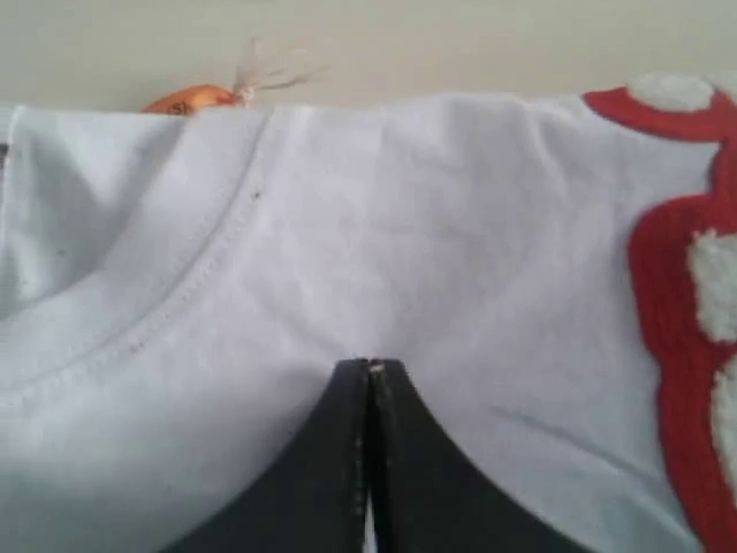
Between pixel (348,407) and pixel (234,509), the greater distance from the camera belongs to pixel (348,407).
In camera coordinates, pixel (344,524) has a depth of 0.06 metres.
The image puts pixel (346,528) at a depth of 0.06 metres.
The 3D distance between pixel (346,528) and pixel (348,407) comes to 0.03 metres.
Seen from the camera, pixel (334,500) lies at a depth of 0.07 metres.
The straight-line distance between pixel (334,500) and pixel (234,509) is 0.01 metres.
